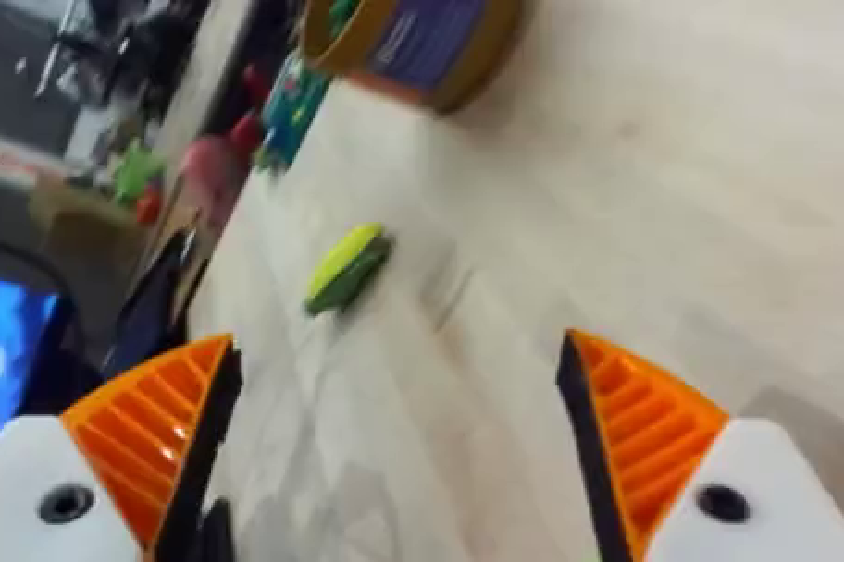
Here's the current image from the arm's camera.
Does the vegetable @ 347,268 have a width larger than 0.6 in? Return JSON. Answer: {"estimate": true}
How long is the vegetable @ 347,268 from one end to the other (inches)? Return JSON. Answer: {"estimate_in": 3.4}
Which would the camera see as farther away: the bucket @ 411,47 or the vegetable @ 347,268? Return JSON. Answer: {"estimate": "vegetable"}
